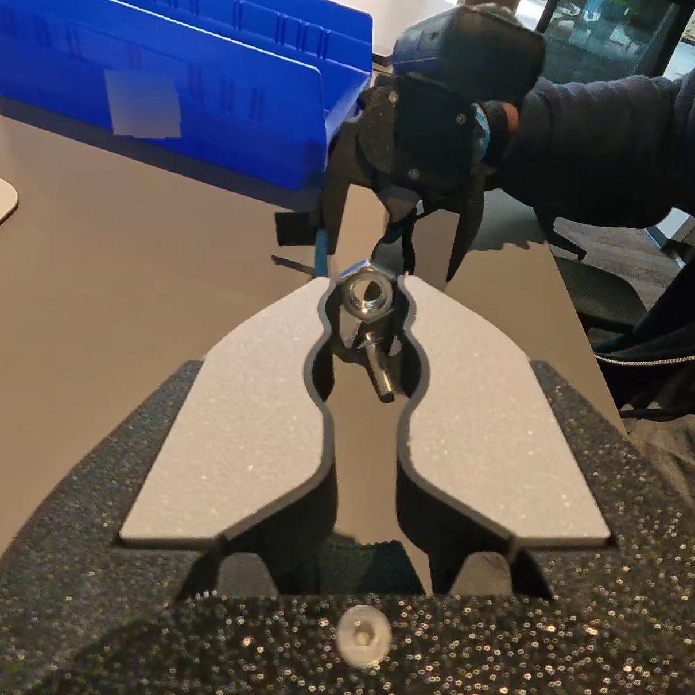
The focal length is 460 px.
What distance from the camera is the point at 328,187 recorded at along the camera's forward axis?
0.25 meters

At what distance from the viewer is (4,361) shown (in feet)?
0.77

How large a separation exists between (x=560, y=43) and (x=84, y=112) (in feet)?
5.13

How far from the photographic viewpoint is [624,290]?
0.52 meters

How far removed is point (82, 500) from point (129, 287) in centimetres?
23.7

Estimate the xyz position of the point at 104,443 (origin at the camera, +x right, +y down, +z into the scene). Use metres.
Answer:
(-0.039, 0.015, 0.079)

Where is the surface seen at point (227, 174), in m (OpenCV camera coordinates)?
(-0.098, -0.147, 0.385)

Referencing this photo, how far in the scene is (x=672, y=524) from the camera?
0.06m

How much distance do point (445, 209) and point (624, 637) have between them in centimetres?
24.4

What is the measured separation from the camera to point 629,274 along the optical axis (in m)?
1.94

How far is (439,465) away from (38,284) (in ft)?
0.91

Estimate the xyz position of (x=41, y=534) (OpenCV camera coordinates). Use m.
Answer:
(-0.041, 0.025, 0.066)

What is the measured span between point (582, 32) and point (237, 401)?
71.09 inches

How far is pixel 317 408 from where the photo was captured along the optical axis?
0.08 meters

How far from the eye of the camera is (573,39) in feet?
4.54

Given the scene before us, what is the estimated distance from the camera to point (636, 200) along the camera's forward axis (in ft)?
1.26

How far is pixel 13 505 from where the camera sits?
0.19 m
